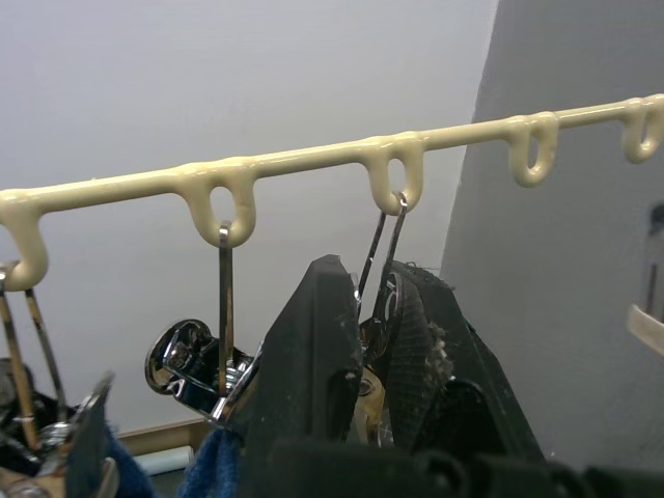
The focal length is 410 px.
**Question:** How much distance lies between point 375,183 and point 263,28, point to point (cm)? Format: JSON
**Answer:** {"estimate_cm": 63.6}

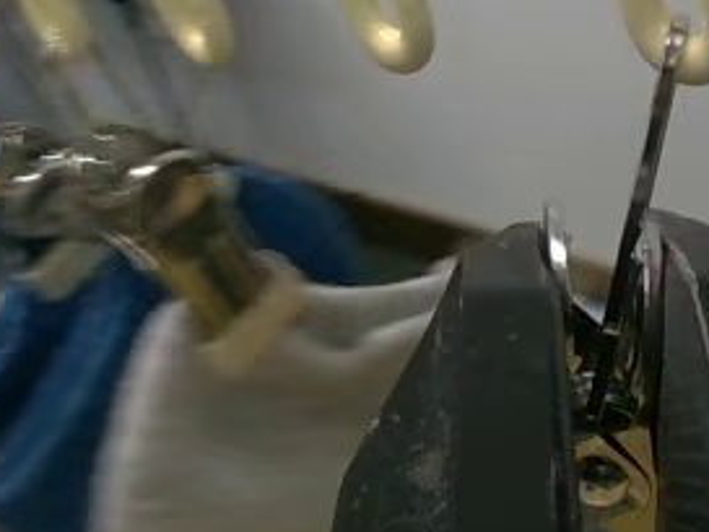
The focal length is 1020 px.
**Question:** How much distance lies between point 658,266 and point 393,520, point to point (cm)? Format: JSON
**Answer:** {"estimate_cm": 3.6}

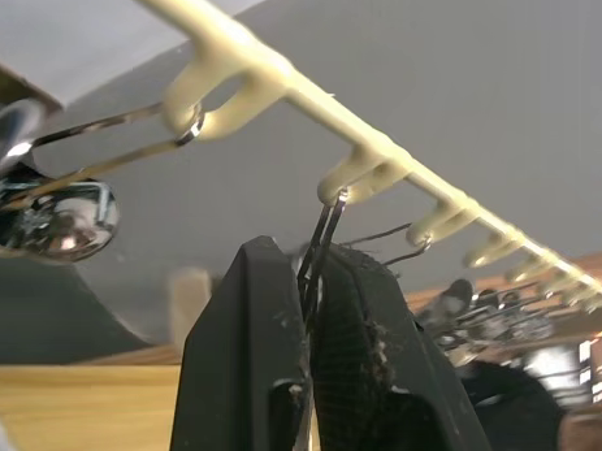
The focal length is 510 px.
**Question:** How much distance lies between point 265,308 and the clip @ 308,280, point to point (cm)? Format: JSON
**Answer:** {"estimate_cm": 2.2}

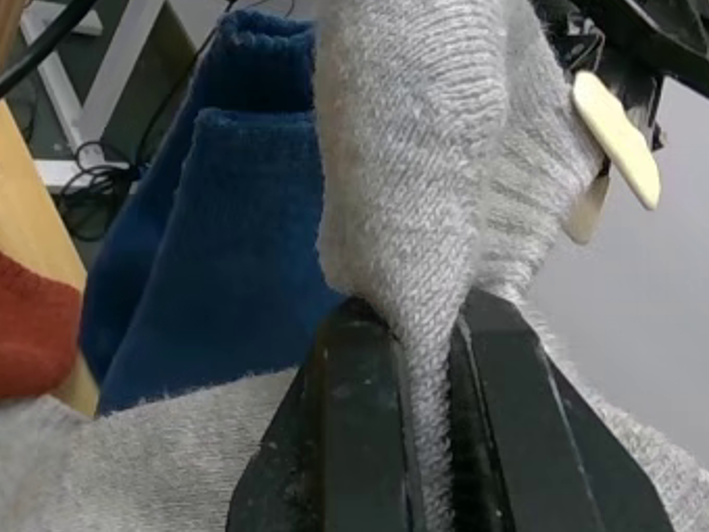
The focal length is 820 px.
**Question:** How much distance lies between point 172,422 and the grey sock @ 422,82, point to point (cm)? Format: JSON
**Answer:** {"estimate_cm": 5.6}

